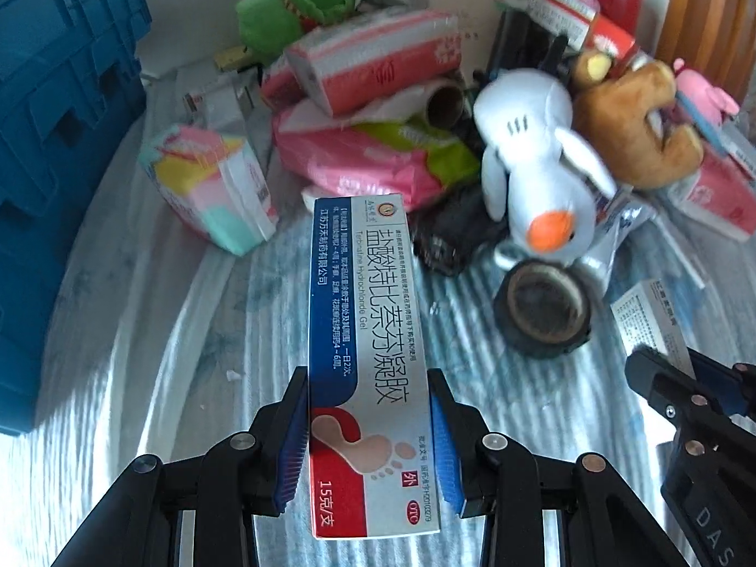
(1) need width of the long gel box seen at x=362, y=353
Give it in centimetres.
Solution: Something like 3.7 cm.
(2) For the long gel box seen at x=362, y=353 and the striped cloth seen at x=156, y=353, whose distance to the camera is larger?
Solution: The striped cloth is more distant.
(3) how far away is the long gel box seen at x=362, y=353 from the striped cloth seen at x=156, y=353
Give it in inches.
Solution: approx 5.9 in
